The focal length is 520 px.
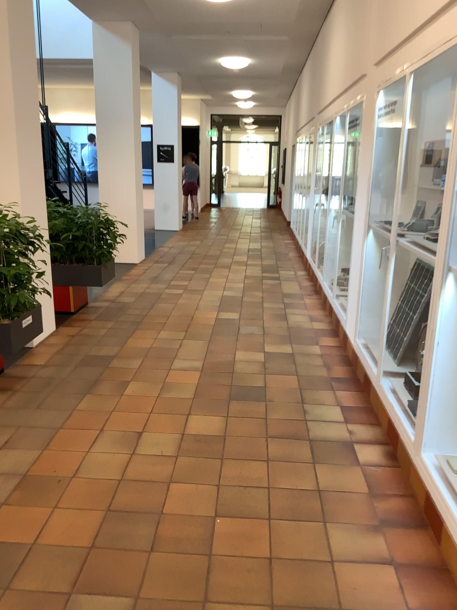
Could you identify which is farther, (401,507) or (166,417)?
(166,417)

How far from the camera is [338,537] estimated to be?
231 centimetres

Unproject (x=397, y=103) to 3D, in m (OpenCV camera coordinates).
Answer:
(1.27, -1.52, 3.93)

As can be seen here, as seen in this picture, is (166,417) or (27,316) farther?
(27,316)

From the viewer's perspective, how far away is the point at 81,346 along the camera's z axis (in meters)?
4.51

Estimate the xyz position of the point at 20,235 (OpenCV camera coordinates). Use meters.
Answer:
(-1.37, -0.45, 3.45)

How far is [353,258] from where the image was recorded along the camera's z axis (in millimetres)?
4597

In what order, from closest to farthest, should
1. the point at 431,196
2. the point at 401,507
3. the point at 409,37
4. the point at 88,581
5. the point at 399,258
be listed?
the point at 88,581, the point at 401,507, the point at 409,37, the point at 399,258, the point at 431,196

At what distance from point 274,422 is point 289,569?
4.10ft

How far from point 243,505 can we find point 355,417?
3.92 feet

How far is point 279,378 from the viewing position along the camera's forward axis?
401cm

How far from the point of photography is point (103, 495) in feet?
8.37

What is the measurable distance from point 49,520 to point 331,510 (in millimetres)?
1295

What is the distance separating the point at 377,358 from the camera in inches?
143

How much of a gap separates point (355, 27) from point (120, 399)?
3560mm

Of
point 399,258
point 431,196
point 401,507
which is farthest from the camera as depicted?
point 431,196

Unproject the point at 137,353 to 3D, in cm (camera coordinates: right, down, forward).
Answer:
(-76, 40, 439)

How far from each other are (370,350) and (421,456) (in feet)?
4.20

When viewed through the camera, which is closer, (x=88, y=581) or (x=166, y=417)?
(x=88, y=581)

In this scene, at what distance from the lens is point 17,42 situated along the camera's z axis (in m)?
4.16

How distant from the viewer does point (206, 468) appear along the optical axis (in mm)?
2806

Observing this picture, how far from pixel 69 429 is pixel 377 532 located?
1.83 metres

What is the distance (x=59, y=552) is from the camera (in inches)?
86.1
